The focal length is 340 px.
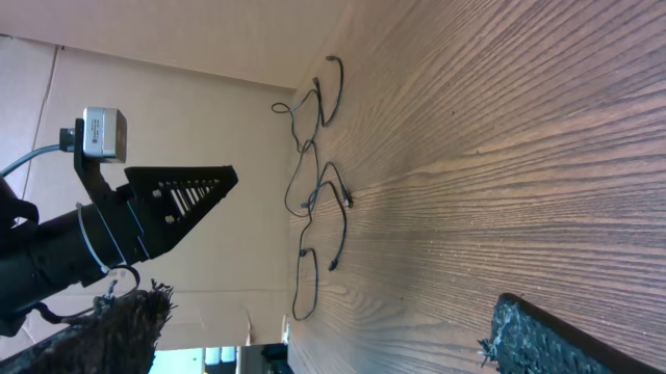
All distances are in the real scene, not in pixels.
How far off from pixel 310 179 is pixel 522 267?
60.6cm

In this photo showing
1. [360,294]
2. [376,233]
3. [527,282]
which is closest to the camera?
[527,282]

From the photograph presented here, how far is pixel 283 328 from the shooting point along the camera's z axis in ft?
3.120

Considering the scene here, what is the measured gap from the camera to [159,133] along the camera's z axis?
3.078 ft

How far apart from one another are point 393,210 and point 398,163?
0.201 feet

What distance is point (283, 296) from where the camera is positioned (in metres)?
0.966

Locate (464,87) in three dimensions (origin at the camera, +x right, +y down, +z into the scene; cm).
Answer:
(13.0, -9.5, 32.7)

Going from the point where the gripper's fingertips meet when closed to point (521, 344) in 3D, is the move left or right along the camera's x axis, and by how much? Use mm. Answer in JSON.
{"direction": "right", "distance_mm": 47}

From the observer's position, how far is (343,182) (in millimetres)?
613

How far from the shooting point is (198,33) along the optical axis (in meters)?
0.764

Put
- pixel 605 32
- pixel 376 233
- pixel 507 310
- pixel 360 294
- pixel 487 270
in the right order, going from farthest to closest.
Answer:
1. pixel 360 294
2. pixel 376 233
3. pixel 487 270
4. pixel 605 32
5. pixel 507 310

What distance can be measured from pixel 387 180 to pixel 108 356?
41.1 cm

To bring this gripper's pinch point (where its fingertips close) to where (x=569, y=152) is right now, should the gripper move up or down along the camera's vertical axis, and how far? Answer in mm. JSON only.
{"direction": "up", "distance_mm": 57}

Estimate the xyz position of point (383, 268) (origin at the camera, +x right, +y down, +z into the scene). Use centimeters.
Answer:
(7.2, 11.4, 46.2)

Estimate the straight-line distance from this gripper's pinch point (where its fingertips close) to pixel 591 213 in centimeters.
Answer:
20.3

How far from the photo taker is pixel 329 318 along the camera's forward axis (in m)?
0.646

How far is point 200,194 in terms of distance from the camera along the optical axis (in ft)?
0.878

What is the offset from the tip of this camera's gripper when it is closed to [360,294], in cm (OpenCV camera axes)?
(4.7, 13.6, 43.1)

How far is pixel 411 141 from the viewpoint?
412mm

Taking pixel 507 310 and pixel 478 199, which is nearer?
pixel 507 310

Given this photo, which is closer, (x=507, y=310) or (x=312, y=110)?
(x=507, y=310)

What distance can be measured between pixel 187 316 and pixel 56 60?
764 mm

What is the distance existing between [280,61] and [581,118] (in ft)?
2.513

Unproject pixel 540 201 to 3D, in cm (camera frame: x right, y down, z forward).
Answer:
(15.3, 1.2, 24.5)

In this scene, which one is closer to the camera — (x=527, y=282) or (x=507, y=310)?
(x=507, y=310)

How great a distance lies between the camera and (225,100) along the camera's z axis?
1.018 metres

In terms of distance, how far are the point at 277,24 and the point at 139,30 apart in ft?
1.037
